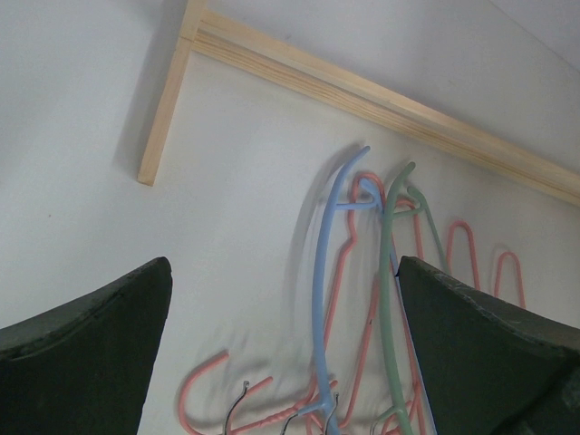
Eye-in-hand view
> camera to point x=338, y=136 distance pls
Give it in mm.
approximately 393 millimeters
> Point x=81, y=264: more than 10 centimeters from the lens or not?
yes
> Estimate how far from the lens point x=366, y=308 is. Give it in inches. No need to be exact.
approximately 14 inches
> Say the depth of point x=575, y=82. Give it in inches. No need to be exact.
approximately 24 inches
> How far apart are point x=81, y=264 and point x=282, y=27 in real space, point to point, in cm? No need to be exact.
approximately 29 centimeters
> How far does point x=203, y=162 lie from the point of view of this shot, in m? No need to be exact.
approximately 0.33 meters
